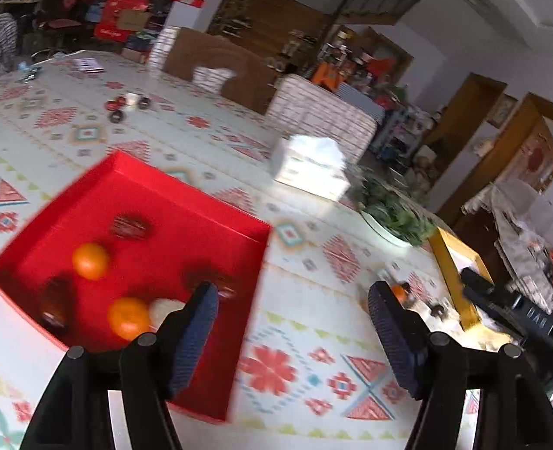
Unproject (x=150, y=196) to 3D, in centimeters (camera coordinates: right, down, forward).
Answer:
(-16.2, -3.5, 31.6)

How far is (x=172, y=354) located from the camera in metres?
0.07

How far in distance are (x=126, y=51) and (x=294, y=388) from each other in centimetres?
278.6

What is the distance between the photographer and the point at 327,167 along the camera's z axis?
19.64 inches

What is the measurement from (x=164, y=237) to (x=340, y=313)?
236 millimetres

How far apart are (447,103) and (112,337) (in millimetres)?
4491

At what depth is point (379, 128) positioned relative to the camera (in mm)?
3785

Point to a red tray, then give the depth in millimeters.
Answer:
[207, 208], 328 millimeters

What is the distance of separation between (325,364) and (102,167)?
1.148ft

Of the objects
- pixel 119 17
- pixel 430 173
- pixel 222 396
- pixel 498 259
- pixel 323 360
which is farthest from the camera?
pixel 430 173

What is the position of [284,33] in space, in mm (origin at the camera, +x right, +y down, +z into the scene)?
(64, -2697, 3089)

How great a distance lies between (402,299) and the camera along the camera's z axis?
363mm

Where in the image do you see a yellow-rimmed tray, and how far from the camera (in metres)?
[454,269], 0.509 metres

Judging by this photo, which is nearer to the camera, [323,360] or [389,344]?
[389,344]

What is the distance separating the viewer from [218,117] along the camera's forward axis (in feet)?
1.92

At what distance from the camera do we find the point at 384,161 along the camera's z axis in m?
3.81

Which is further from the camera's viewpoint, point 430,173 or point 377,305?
point 430,173

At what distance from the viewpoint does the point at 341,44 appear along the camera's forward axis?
95.65 inches

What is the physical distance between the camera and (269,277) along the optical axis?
322mm

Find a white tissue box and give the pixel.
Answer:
(310, 165)
